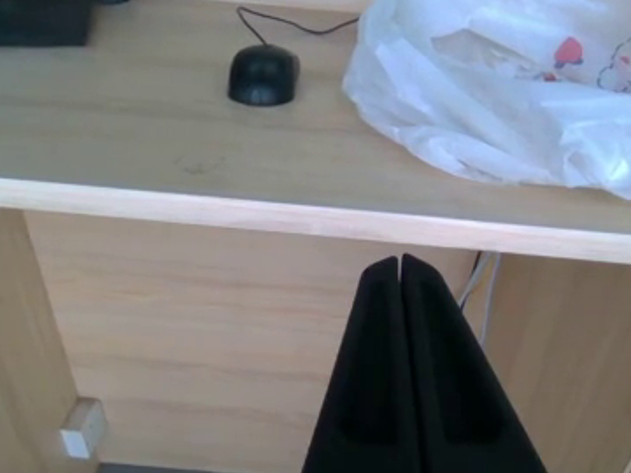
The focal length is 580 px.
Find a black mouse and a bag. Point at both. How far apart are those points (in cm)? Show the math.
Black mouse: at (263, 65), depth ≈ 42.5 cm
Bag: at (547, 121), depth ≈ 27.5 cm
Gap across the image ≈ 17.9 cm
Depth gap = 42.5 − 27.5 = 15.0 cm
Straight-line distance = √(gap across the image² + depth gap²) = √(17.9² + 15.0²) = 23.4 cm
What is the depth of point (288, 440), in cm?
116.1
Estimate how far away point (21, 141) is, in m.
0.36
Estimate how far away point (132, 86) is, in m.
0.44
